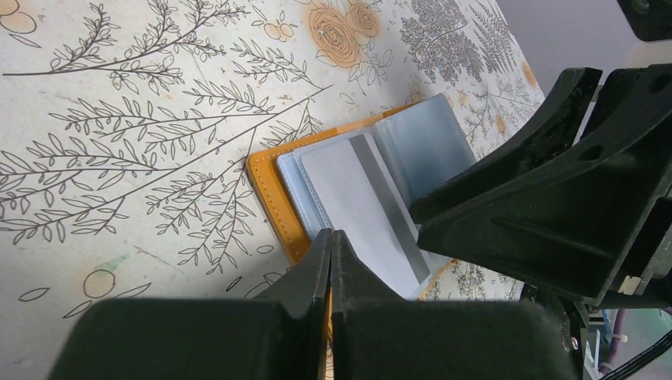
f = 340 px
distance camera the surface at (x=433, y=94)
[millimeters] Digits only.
269

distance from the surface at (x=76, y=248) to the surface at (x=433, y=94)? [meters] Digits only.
0.247

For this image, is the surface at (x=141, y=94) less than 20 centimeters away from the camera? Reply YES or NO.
YES

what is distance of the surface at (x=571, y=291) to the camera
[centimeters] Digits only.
14.6

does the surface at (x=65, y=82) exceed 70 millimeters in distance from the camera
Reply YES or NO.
YES

